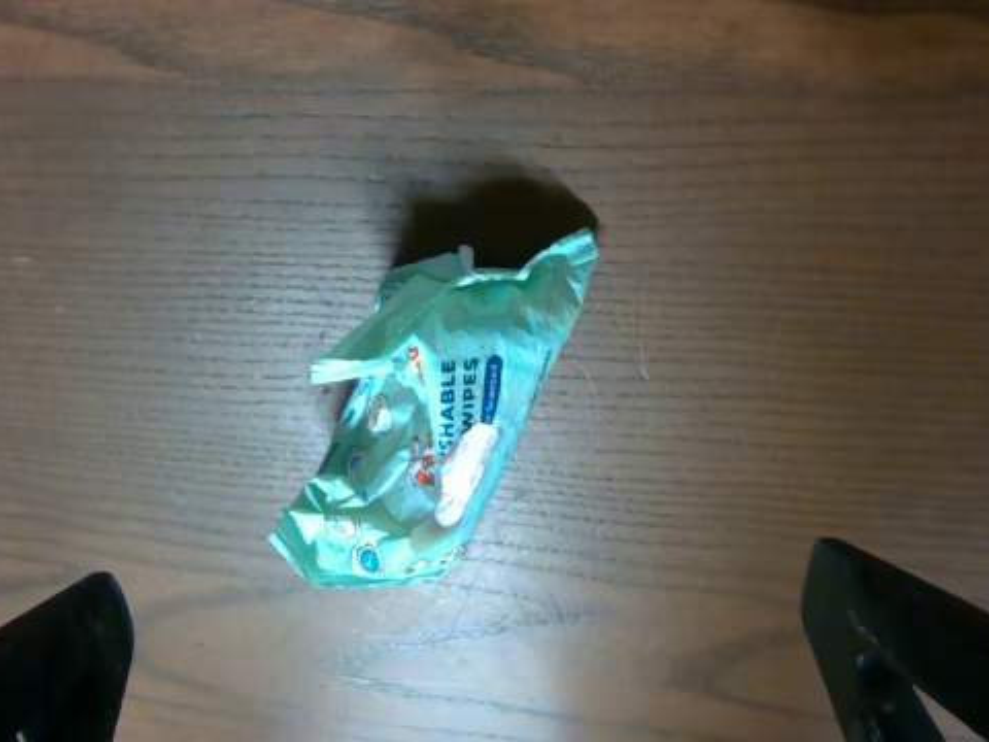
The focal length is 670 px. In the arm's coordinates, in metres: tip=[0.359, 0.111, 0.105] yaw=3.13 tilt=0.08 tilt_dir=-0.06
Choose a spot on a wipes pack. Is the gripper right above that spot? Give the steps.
Wipes pack: pixel (441, 421)
Where the gripper would land: (470, 393)
Offset right in the image: about -0.007 m
Offset up in the image: about -0.007 m
Image right, in the arm's axes = (cos(yaw), sin(yaw)) = (cos(3.13), sin(3.13)) = (-1.000, 0.012)
Image up, in the arm's axes = (-sin(yaw), cos(yaw)) = (-0.012, -1.000)
Move = offset right * image right + offset up * image up = -0.007 * (-1.000, 0.012) + (-0.007) * (-0.012, -1.000) = (0.007, 0.007) m
New position = tip + move = (0.359, 0.111) + (0.007, 0.007) = (0.366, 0.118) m
Length of the move = sqrt(0.007^2 + 0.007^2) = 0.010 m
Lined up (within 0.02 m)? 0.010 < 0.02, so yes
